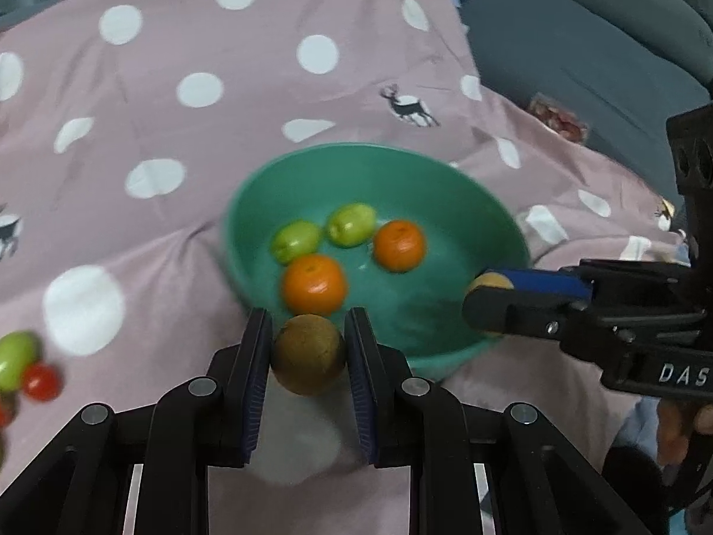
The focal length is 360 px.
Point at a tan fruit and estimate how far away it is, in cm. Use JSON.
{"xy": [307, 362], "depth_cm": 10.5}
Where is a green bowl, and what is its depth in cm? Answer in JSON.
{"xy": [470, 232], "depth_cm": 28.3}
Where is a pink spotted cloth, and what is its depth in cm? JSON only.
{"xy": [46, 176], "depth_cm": 36.0}
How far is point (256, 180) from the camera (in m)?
0.26
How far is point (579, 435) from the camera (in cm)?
18.2
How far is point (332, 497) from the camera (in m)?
0.15
